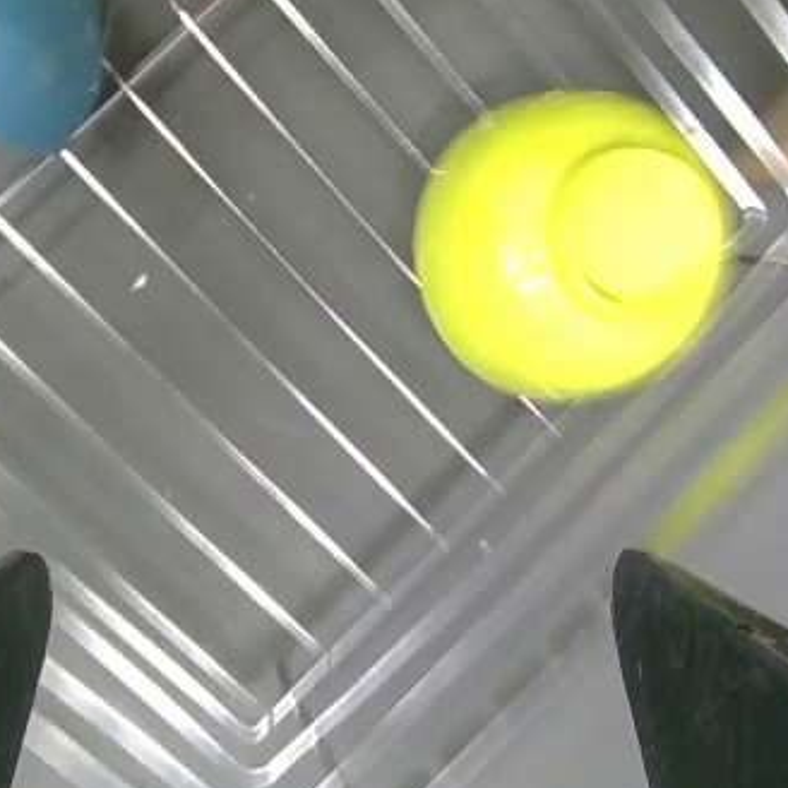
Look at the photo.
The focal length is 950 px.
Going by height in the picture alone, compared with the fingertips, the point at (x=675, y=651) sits lower.
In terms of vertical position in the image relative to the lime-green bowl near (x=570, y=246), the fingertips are further down.
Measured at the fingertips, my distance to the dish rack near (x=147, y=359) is 218 mm.
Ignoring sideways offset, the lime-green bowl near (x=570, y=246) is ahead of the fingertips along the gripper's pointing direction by 152 mm.
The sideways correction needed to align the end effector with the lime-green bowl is 71 mm to the right.
